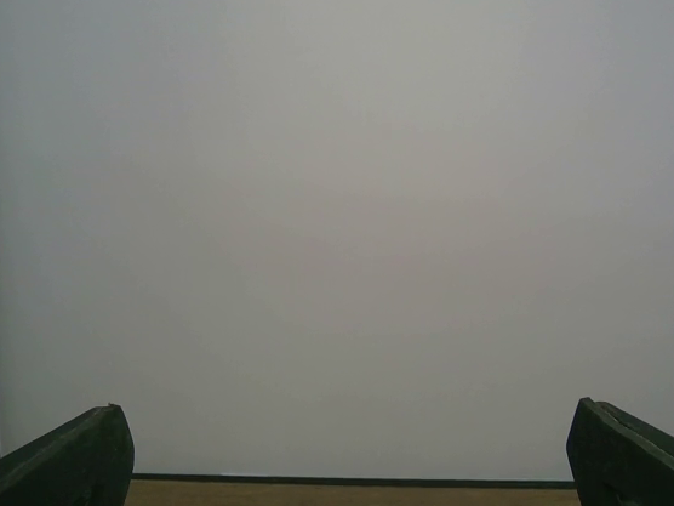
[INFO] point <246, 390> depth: 63 centimeters.
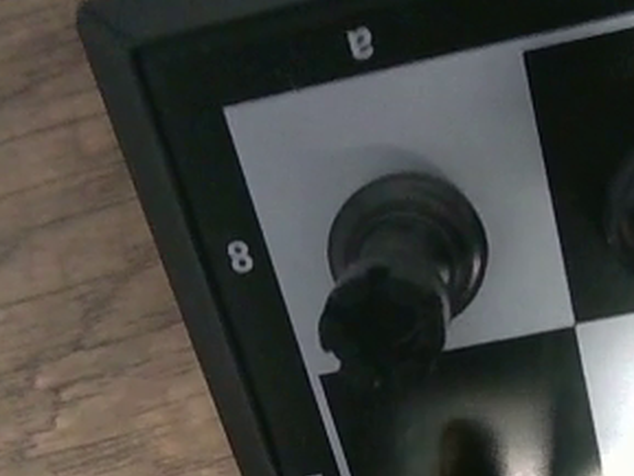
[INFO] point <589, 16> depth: 9 centimeters.
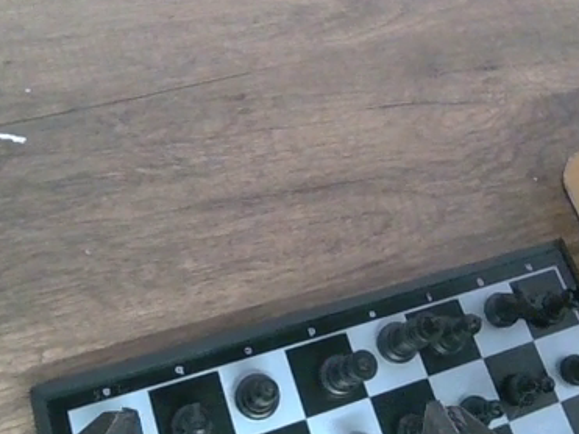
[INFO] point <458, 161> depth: 36 centimeters.
